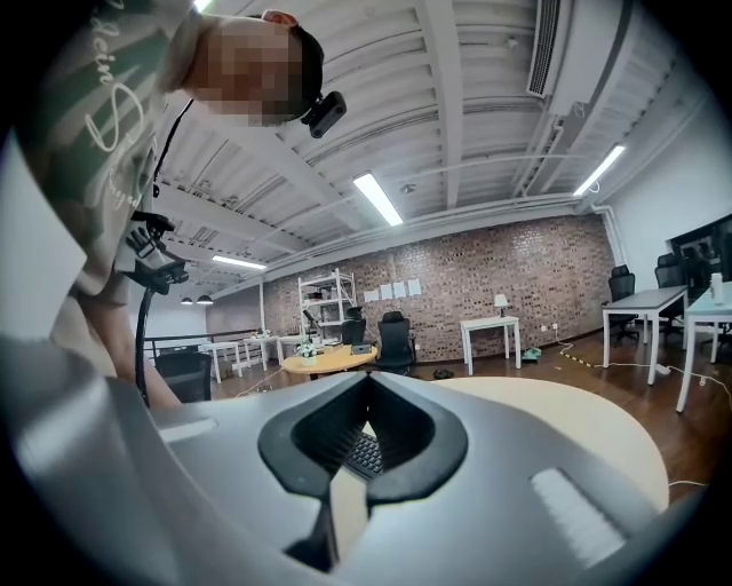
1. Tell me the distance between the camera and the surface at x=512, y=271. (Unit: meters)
Looks like 2.46 meters.
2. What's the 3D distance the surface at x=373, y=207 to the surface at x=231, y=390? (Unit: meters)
My estimate is 4.01 meters.
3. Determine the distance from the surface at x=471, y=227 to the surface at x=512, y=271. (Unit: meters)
The distance is about 1.06 meters.
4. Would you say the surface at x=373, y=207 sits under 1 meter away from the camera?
no
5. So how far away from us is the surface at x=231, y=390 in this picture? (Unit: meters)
Approximately 2.19 meters.
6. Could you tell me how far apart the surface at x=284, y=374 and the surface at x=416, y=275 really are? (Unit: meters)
Roughly 3.24 meters.
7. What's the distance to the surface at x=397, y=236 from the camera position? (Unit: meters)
Roughly 3.16 meters from the viewpoint.
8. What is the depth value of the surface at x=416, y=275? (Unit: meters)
Somewhere near 3.10 meters.
